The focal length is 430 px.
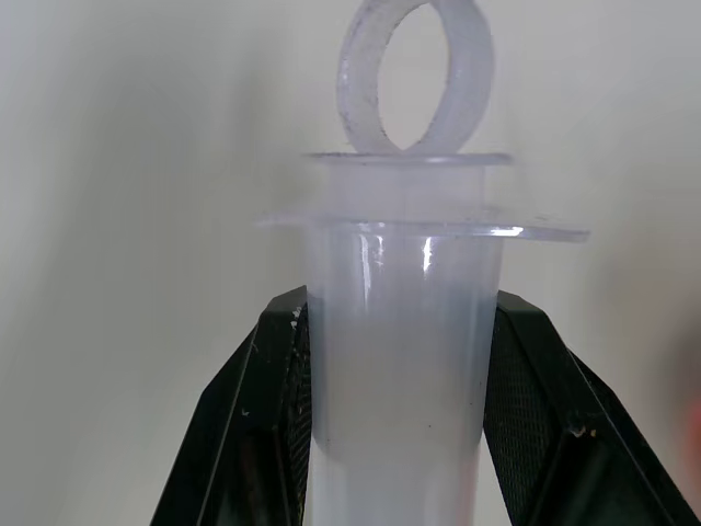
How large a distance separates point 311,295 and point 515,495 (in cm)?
4.8

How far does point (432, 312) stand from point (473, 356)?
0.012 meters

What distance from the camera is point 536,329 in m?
0.071

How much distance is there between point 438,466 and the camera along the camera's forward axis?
8.4cm

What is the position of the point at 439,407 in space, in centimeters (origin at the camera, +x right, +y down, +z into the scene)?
(1.6, 2.6, 7.9)

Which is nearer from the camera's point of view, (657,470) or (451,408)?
(657,470)

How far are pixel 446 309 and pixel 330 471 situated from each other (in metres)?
0.042

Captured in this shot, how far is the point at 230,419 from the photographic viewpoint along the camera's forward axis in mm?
61

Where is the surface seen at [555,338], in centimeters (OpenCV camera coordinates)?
(3.3, 1.2, 6.9)

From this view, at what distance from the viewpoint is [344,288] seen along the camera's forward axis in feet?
0.254

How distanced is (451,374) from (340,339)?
2.1 centimetres

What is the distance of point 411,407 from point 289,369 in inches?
1.00

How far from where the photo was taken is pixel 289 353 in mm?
69

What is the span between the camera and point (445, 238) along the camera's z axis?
7.3 centimetres

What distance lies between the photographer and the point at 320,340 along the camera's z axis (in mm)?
81

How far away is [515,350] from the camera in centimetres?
7.0

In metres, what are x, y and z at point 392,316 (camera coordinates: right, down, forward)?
(0.007, 0.009, 0.076)

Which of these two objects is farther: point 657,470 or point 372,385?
point 372,385

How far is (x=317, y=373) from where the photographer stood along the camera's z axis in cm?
8.3

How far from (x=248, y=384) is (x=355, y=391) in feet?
0.077
